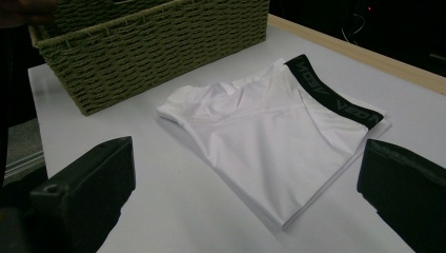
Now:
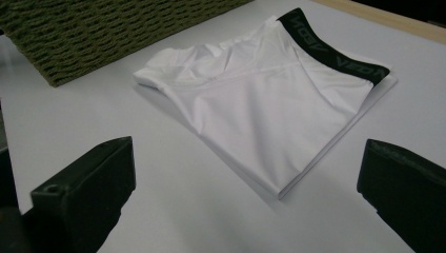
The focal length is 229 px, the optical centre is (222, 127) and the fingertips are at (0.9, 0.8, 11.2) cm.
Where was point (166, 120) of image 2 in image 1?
[185, 152]
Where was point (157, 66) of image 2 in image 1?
[177, 103]
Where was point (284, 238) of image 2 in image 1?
out of view
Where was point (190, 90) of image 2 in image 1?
[207, 126]
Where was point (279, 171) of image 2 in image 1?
[283, 205]
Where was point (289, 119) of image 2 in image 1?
[294, 157]
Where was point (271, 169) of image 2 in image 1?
[277, 203]
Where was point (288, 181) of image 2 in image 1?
[291, 215]
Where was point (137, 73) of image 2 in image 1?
[160, 108]
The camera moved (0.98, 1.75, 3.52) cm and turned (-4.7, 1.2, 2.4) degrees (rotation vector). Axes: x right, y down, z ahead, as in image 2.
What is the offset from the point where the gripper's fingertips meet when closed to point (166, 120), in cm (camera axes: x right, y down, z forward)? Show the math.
In image 1: (185, 152)
Lens distortion: small
Without the rotation = (185, 152) rotated by (4.7, -1.2, -2.4) degrees = (181, 135)
Parallax in x = 181 - 166 = 15 px
Pixels from centre = 181 - 222 = -41 px
Depth = (focal length * move right - pixels from centre * move ahead) / parallax = (229 * 0.98 - (-41) * 3.52) / 15 = (224.42 - (-144.32)) / 15 = 368.74 / 15 = 24.6 cm
Right of the camera = (x - centre x) * depth / focal length = (166 - 222) * 24.6 / 229 = -6.0 cm
Down from the camera = (y - centre y) * depth / focal length = (120 - 127) * 24.6 / 229 = -0.8 cm
Offset = (right, down, depth) - fingertips = (-6.0, -0.8, 24.6) - (0.9, 0.8, 11.2) = (-6.9, -1.6, 13.4) cm
Between the fingers? no
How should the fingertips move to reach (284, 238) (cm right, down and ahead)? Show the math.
In image 1: out of view, so can't triangulate
Estimated depth ~ 16.1 cm
Right of the camera = (x - centre x) * depth / focal length = (284 - 222) * 16.1 / 229 = 4.4 cm
Down from the camera = (y - centre y) * depth / focal length = (238 - 127) * 16.1 / 229 = 7.8 cm
Offset = (right, down, depth) - fingertips = (4.4, 7.8, 16.1) - (0.9, 0.8, 11.2) = (3.5, 7.0, 4.9) cm
Between the fingers? no
